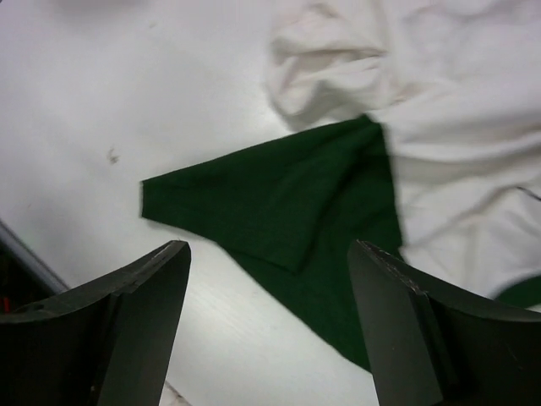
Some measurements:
Work out how far the spot at 60,153 is from the camera's viewpoint. (Unit: m) 0.382 metres
Tell me the distance from the viewpoint to the spot at 418,161. (Unit: m) 0.274 metres
what depth is the spot at 172,247 at
(Unit: m) 0.130 metres
For the spot at 106,44 and the spot at 223,328, which is farther from the camera? The spot at 106,44
So how far is the spot at 106,44 from the spot at 496,243? (Unit: m) 0.455 metres
how far away is the spot at 223,328 from the spot at 386,105
(Unit: m) 0.250 metres
Depth of the spot at 496,243 from the viewer? (Unit: m) 0.269 metres
what's the real distance the spot at 60,153 to the spot at 172,247
(Unit: m) 0.331 metres
